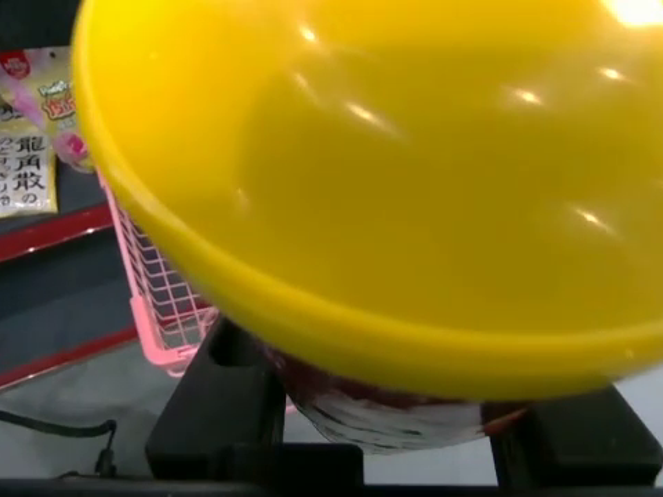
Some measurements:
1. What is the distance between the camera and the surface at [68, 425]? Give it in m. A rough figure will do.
1.05 m
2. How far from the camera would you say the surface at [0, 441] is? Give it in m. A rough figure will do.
1.03 m
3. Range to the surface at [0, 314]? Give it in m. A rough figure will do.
1.06 m
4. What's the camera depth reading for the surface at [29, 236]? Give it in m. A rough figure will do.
0.75 m
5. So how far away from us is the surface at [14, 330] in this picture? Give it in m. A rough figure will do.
1.05 m
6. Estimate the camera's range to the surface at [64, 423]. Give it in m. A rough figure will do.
1.05 m
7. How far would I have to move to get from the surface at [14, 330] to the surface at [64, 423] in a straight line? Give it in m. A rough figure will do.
0.24 m
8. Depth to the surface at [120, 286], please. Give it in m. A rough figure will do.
1.10 m
